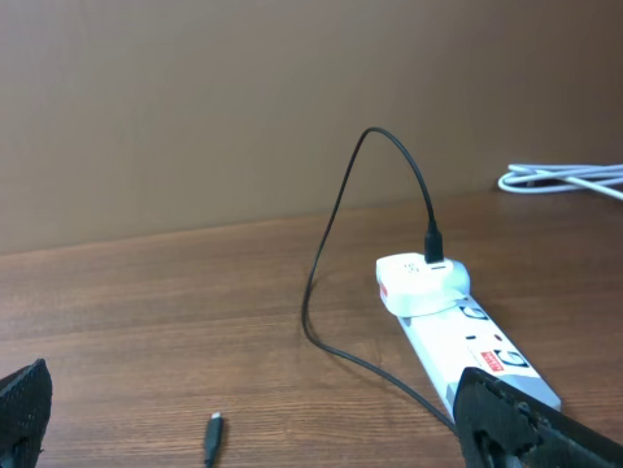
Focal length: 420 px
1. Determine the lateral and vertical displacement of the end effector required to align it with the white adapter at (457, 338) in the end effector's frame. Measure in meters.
right 0.153 meters, down 0.132 meters
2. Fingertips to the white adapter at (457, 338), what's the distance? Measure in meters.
0.273 meters
